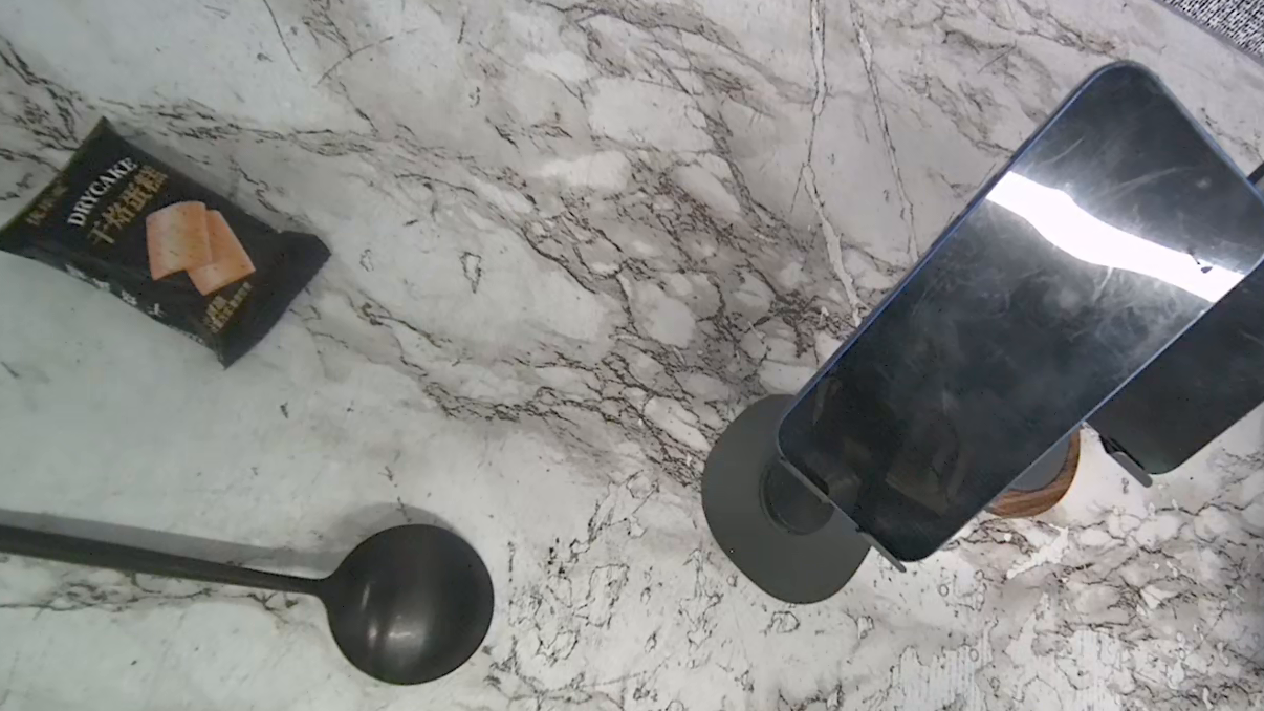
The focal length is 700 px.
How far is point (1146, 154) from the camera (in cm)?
19.0
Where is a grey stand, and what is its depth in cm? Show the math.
Position in the image: (785, 533)
Endpoints: (728, 426), (824, 598)
Span in pixels = √((824 - 728)² + (598 - 426)²) = 197 px
Actual span ≈ 7.9 cm
Distance = focal length × actual span / span in pixels = 700 × 7.9 / 197 = 28.1 cm
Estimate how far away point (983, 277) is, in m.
0.207
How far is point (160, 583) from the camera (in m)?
0.219
